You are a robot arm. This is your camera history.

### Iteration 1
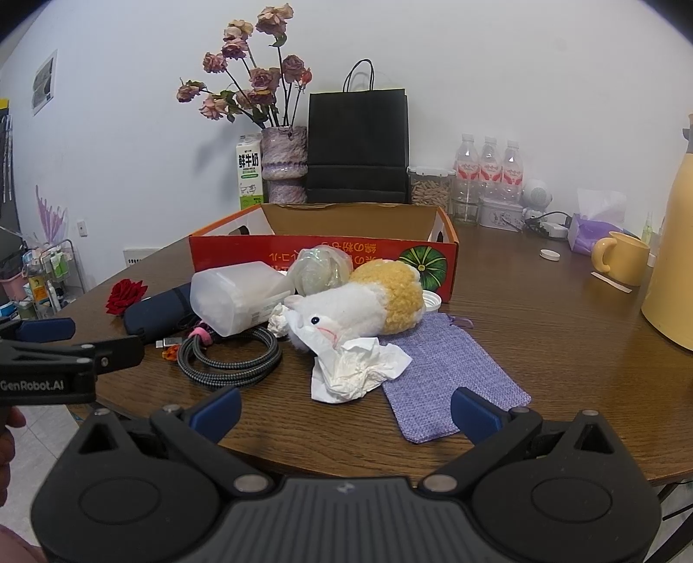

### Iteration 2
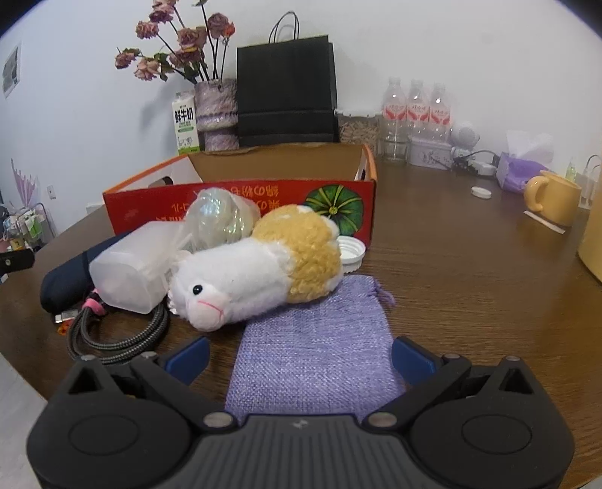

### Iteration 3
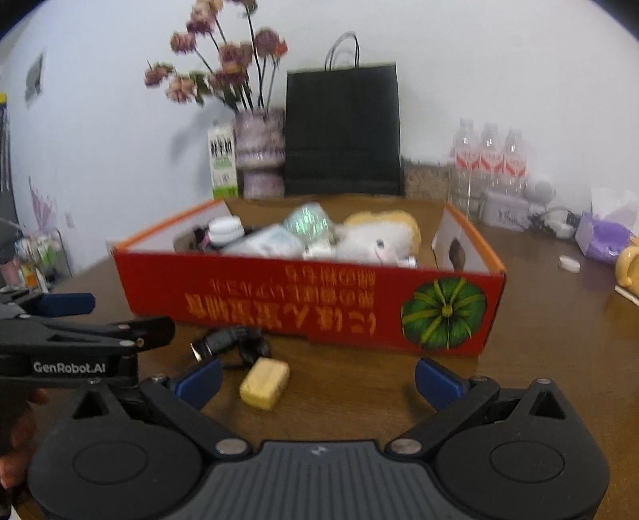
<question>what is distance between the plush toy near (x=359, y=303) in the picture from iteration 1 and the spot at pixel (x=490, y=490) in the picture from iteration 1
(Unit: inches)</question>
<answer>8.3</answer>
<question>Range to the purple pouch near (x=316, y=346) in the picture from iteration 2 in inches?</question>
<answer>6.8</answer>
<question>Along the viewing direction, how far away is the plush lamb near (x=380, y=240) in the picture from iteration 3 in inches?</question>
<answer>10.8</answer>
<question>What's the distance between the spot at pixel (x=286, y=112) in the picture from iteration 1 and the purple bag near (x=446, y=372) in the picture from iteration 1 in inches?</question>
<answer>30.5</answer>
